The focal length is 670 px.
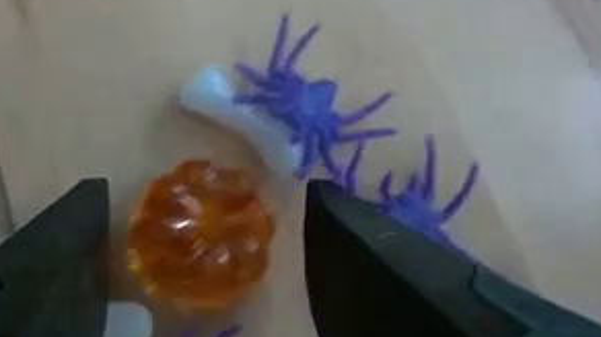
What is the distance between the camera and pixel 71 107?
0.364 feet

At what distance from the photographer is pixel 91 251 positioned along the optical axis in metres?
0.080

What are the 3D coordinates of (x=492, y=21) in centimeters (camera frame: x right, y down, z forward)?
(3.8, -3.1, 14.6)

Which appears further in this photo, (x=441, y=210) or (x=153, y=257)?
(x=441, y=210)

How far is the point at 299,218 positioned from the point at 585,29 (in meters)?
0.077

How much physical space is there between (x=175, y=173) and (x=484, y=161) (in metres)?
0.061

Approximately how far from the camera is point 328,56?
0.131 metres

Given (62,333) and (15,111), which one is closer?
(62,333)

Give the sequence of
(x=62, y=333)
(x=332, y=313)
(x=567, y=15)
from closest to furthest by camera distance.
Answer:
(x=62, y=333) < (x=332, y=313) < (x=567, y=15)

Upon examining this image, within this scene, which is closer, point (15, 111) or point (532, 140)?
point (15, 111)

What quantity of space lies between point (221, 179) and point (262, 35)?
0.032m

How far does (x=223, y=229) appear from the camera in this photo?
0.108 m

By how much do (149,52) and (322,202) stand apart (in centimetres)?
4.3

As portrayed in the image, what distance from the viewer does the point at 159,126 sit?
0.380ft

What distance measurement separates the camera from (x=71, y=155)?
109mm

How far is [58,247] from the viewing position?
2.95 inches

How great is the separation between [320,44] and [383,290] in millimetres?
61

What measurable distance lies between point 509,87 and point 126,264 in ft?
0.275

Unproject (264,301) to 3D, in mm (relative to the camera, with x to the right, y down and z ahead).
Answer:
(-7, 22, 116)

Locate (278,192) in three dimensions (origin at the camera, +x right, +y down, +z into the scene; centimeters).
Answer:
(-0.4, 0.4, 12.1)

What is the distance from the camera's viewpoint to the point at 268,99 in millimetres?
124

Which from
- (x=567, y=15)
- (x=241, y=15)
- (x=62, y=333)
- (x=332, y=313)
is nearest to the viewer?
(x=62, y=333)

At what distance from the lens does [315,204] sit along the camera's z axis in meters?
0.103
